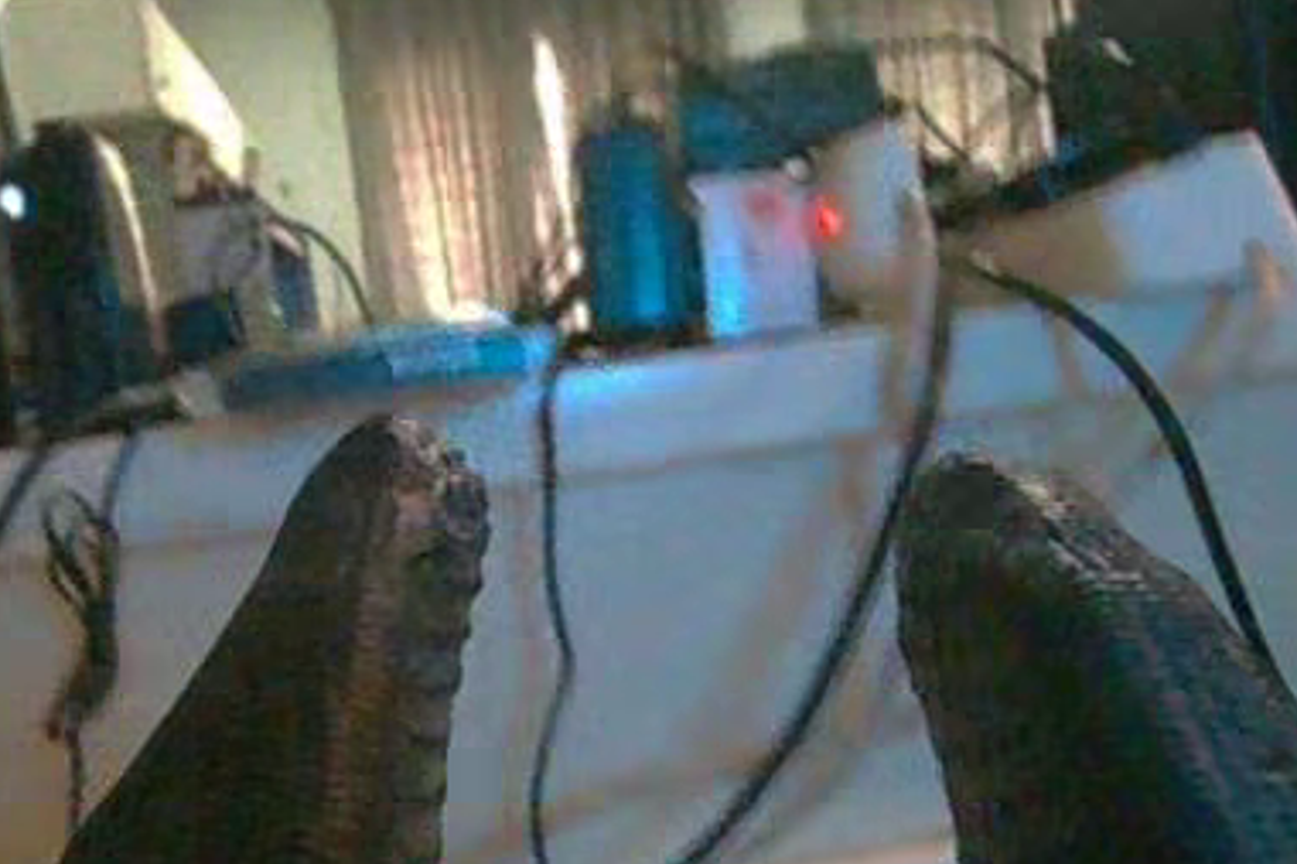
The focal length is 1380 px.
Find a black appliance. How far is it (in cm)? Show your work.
Location: (83, 240)
Opposite edges: (19, 281), (157, 261)
Span in the image = sqrt((157 - 19)**2 + (281 - 261)**2) = 139 px
True span ~ 5.4 cm
Depth = focal length * true span / span in the image = 1380 * 5.4 / 139 = 53.6 cm
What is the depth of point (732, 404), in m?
0.474
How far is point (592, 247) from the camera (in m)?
0.553
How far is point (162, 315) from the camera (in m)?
0.510
